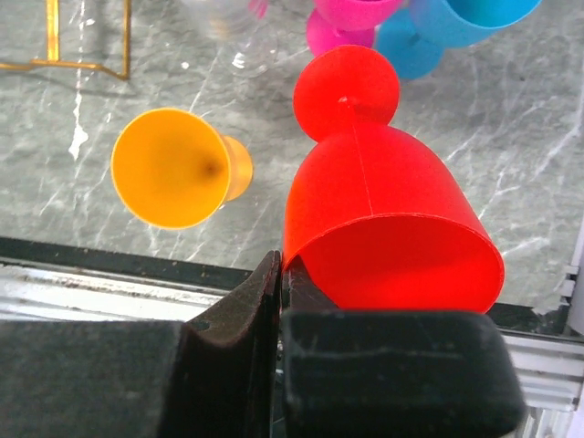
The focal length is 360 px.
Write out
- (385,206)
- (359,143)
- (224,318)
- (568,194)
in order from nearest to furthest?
1. (224,318)
2. (385,206)
3. (359,143)
4. (568,194)

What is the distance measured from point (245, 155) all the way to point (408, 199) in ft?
0.96

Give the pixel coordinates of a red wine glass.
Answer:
(393, 228)

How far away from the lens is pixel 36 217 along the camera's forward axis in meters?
0.42

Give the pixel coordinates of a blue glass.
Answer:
(474, 14)

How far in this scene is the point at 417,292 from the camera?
16.2cm

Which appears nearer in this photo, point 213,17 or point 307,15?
point 213,17

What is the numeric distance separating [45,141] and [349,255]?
0.41 meters

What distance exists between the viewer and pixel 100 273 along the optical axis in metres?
0.44

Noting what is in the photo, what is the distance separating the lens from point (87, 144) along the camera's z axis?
0.41 metres

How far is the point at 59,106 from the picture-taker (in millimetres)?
401

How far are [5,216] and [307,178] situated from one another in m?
0.45

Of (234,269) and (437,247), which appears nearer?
(437,247)

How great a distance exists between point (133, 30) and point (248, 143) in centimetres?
17.5

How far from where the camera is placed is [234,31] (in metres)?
0.26

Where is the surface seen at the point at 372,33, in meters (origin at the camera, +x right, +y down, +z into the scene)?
(0.081, -0.200, 0.389)

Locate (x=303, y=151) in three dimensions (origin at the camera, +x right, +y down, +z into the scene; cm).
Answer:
(0.5, -7.4, 41.0)

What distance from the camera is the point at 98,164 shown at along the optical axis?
16.19 inches

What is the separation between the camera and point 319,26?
1.261ft
